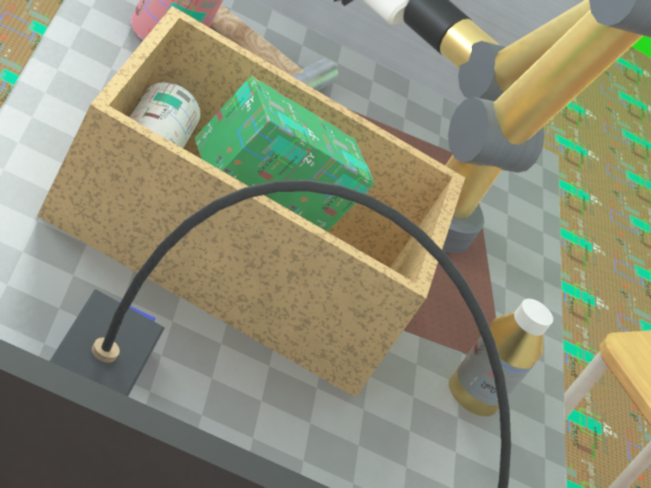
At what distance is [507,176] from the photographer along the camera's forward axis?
1.64m

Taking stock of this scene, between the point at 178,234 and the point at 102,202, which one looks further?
the point at 102,202

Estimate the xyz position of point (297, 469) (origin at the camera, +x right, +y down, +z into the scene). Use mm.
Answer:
(-21, 172, 1146)

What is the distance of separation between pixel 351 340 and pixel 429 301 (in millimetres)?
196

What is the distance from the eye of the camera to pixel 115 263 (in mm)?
1223

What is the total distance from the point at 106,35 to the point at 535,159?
432 mm

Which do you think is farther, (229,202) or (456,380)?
(456,380)

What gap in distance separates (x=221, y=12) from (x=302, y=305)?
462 millimetres

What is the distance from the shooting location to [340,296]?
1.19 m

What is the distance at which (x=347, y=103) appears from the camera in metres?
1.59

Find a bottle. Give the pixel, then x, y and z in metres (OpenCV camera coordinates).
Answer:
[514, 354], at (0.158, 0.092, 1.258)

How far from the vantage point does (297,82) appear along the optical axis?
1.32 m

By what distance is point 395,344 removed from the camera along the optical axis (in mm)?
1320

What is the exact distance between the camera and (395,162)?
4.381 ft

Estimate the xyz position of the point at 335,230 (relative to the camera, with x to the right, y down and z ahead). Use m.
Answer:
(0.009, -0.012, 1.387)

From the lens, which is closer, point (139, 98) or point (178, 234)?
point (178, 234)

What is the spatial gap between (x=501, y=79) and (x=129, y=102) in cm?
41.2

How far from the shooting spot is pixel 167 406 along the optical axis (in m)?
1.13
